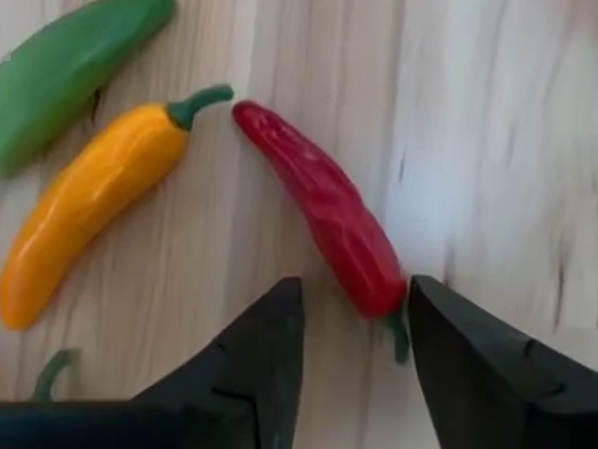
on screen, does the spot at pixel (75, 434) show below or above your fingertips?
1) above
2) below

2) below

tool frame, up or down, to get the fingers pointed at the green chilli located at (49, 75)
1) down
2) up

2) up

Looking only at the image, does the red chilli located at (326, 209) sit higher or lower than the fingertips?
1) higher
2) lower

1) higher

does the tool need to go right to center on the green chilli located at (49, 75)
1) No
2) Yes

1) No

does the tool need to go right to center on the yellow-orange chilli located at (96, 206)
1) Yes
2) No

2) No

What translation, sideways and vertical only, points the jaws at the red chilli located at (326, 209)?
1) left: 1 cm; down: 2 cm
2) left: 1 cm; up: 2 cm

2) left: 1 cm; up: 2 cm

